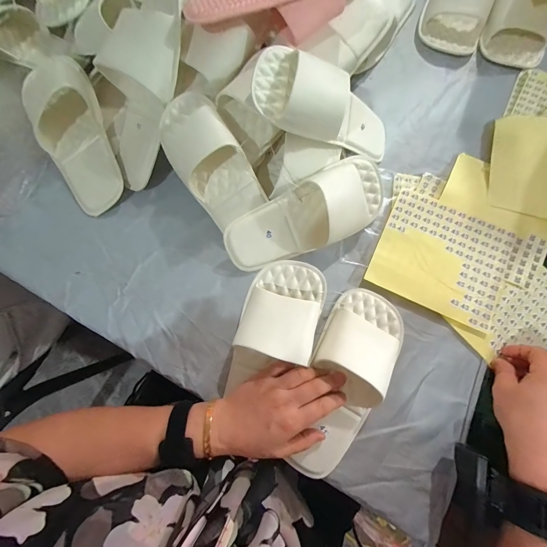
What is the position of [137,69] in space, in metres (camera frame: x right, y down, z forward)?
(-0.180, -0.270, 0.369)

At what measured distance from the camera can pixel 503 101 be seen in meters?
0.461

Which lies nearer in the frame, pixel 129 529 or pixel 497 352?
pixel 129 529

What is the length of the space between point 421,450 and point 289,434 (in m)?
0.171

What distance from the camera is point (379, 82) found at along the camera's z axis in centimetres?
48.1

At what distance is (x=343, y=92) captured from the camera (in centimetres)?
31.7

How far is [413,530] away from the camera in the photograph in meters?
0.323

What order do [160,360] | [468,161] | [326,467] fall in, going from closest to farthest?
1. [326,467]
2. [160,360]
3. [468,161]

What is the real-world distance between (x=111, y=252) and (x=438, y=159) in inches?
20.82

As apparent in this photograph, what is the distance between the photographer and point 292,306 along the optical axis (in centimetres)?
33.5

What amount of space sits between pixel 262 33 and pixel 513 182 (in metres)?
0.426

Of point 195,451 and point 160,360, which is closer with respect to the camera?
point 195,451

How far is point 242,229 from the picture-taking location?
37.2 cm

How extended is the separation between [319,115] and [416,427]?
0.395 meters

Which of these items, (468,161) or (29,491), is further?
(468,161)

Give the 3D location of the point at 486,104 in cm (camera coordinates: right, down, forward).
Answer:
(35.2, -28.0, 46.1)

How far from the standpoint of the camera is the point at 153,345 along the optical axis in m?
0.383

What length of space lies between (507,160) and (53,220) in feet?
2.306

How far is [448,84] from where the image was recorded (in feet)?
1.555

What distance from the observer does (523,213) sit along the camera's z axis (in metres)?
0.401

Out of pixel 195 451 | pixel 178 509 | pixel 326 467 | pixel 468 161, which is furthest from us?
pixel 468 161

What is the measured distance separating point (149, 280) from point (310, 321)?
23.6cm

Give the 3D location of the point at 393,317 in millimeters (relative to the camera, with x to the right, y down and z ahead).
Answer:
(158, 58, 368)
